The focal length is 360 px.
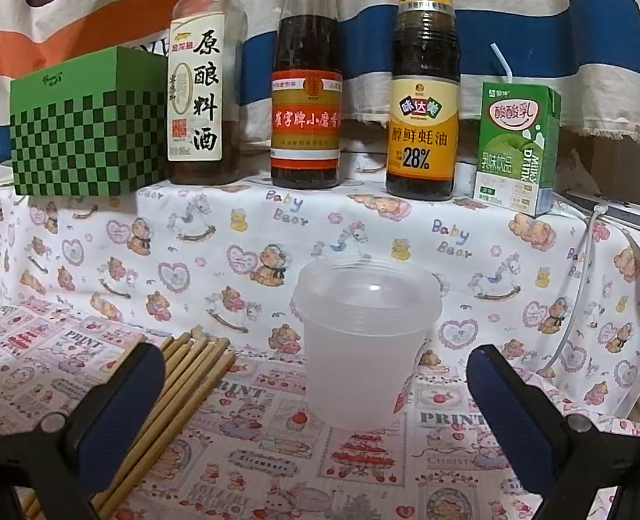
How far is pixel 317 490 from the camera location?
18.0 cm

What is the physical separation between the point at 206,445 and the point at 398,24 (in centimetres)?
34.8

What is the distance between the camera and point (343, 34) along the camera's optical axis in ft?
0.962

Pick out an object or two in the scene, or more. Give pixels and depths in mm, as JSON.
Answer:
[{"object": "translucent plastic cup", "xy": [366, 345], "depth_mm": 197}, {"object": "green drink carton", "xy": [518, 147], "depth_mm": 248}]

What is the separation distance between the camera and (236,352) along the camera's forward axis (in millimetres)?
317

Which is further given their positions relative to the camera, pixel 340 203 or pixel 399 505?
pixel 340 203

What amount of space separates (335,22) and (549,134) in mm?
205

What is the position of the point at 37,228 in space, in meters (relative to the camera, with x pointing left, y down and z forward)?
(0.331, -0.032, 0.320)

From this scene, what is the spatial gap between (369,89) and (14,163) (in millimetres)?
385

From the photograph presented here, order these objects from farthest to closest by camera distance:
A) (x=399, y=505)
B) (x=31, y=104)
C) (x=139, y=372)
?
(x=31, y=104) > (x=399, y=505) > (x=139, y=372)

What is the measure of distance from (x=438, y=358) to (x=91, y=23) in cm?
52.5

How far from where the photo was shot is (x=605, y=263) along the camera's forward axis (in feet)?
0.791

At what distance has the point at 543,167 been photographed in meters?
0.236

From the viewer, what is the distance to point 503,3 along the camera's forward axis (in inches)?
9.40

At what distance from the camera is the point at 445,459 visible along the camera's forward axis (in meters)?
0.201

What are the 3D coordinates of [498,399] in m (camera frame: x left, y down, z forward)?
(-0.048, 0.038, 0.083)

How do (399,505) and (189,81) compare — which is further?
(189,81)

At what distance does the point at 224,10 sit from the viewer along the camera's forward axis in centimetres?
25.4
